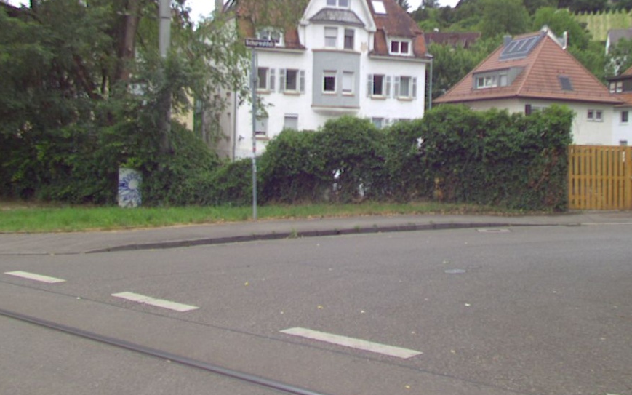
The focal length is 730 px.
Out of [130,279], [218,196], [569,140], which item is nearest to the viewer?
[130,279]

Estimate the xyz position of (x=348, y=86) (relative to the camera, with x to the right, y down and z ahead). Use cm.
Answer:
(231, -762, 5061)

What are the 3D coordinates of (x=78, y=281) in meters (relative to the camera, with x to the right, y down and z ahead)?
(-3.23, 1.10, 9.95)

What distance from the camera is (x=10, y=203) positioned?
2529cm

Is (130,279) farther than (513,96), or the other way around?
(513,96)

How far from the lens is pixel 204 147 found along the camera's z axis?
2232 centimetres

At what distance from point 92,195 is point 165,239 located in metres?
8.90

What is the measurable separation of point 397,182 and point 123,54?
1143 cm

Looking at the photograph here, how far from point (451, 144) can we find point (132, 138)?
30.5 ft

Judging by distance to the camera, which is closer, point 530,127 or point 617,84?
point 530,127

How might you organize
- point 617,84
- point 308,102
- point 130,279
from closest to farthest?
point 130,279, point 308,102, point 617,84

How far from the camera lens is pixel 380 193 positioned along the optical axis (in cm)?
2023

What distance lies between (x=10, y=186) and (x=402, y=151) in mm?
13991

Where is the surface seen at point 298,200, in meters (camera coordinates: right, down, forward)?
(-0.49, 0.06, 20.40)

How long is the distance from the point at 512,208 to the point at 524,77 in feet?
133

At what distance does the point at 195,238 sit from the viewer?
1472 cm

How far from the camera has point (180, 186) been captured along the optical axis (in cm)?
2144

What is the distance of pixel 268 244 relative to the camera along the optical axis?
14.5 meters

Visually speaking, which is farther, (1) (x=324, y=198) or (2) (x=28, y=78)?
(2) (x=28, y=78)

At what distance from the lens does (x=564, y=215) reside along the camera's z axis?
19031 millimetres

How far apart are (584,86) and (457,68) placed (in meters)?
14.1

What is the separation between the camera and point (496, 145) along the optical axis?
768 inches

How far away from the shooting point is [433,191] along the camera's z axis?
20.0 m
